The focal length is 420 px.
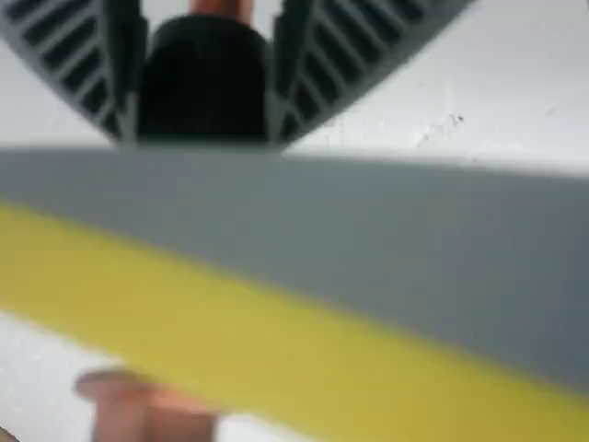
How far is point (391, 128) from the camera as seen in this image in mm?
399

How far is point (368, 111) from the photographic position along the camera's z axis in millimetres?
402

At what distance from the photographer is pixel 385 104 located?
0.397 m

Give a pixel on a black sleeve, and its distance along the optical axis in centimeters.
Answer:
(204, 77), 8.6 centimeters
